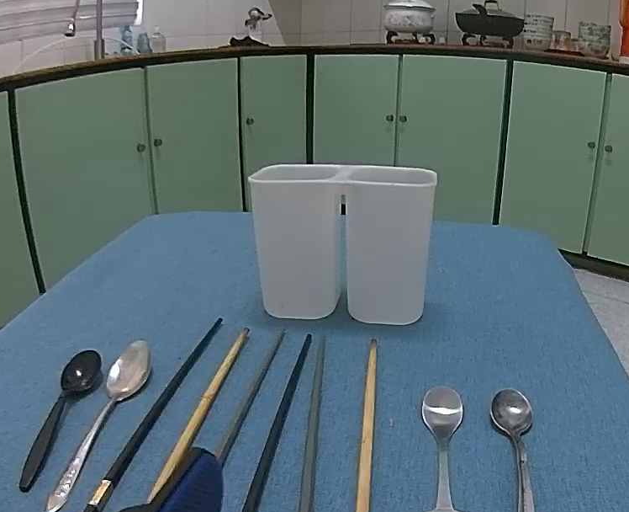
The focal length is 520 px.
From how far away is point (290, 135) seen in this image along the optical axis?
7.573 feet

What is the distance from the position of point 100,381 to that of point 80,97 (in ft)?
4.57

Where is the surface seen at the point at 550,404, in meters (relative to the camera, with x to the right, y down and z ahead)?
(0.158, 0.101, 0.315)

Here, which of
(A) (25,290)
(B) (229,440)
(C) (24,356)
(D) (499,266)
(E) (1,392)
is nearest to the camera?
(B) (229,440)

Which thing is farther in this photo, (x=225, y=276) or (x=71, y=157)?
(x=71, y=157)

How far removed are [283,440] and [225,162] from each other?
1.83 meters

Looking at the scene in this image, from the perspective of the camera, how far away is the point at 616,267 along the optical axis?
165.8cm

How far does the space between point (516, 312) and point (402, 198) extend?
0.16 meters

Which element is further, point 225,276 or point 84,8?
point 84,8

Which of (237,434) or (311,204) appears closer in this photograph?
(237,434)

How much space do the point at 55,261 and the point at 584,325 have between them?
5.183ft

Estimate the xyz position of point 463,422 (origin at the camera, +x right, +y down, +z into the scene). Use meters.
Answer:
(0.094, 0.107, 0.309)

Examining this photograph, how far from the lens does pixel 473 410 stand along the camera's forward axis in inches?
12.54

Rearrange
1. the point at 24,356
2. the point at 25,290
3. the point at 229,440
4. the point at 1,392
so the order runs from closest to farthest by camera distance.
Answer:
the point at 229,440
the point at 1,392
the point at 24,356
the point at 25,290

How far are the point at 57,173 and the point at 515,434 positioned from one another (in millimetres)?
1575

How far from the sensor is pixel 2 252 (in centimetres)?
139.5

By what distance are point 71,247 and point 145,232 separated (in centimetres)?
105.5

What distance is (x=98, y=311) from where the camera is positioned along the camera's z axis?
48.6cm

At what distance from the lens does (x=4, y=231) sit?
138.8cm

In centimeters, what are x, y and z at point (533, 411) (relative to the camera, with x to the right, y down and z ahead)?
(14.4, 10.3, 31.1)

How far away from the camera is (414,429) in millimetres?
307

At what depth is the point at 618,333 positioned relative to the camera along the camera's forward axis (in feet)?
4.34

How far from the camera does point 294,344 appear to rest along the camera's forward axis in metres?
0.41
